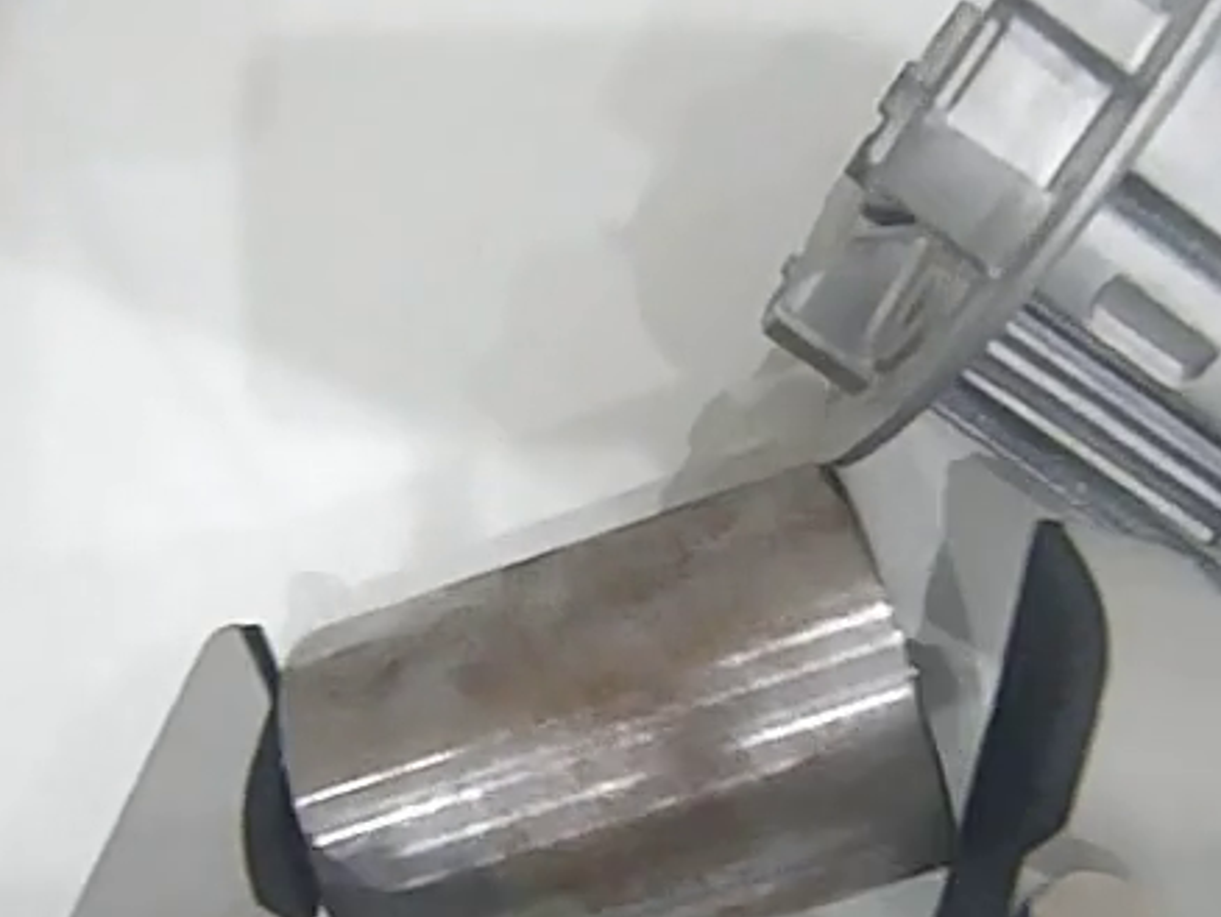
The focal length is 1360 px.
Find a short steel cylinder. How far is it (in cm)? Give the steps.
Location: (614, 773)
Opposite edges: (307, 844), (908, 654)
Size in the image = √((908 − 307)² + (844 − 654)²) = 630 px
Physical size ≈ 4.7 cm
Depth = focal length × physical size / size in the image = 1360 × 4.7 / 630 = 10.1 cm
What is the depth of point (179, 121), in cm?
14.1
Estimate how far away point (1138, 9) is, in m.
0.089
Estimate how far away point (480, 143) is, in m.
0.139
